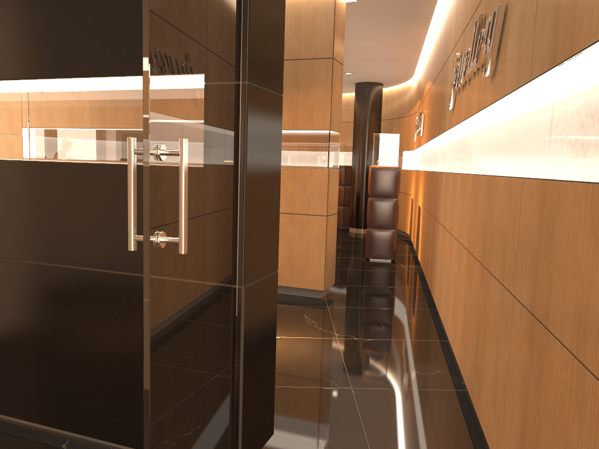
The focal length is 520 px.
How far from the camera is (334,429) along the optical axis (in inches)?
115

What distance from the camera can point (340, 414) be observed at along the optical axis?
10.2ft

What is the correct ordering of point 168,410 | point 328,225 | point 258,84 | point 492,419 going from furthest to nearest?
point 328,225 → point 492,419 → point 258,84 → point 168,410

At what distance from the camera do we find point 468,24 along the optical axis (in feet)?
13.0

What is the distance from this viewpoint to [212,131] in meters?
1.84

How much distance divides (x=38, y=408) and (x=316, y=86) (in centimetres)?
402

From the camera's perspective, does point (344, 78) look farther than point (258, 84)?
Yes

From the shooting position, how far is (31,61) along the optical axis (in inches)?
100

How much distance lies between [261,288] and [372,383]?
1.52 metres

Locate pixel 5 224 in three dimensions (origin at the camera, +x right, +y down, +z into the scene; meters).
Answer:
(-1.54, 0.00, 2.71)

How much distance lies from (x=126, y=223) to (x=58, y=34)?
96 centimetres

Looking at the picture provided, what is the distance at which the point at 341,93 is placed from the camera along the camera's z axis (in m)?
5.80

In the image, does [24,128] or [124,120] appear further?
[24,128]

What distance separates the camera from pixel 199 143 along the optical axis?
1.72m

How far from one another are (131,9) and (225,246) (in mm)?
1179

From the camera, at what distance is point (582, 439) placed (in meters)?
1.45

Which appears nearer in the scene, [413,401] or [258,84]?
[258,84]

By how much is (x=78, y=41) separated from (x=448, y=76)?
3708mm

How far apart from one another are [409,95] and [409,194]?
2154 millimetres

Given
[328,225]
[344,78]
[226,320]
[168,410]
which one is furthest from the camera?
[344,78]

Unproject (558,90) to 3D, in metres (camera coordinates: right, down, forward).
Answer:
(0.91, -0.47, 1.82)

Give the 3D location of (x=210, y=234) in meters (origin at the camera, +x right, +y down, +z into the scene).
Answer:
(-0.32, 0.04, 1.88)

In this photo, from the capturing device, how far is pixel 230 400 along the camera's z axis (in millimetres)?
2248
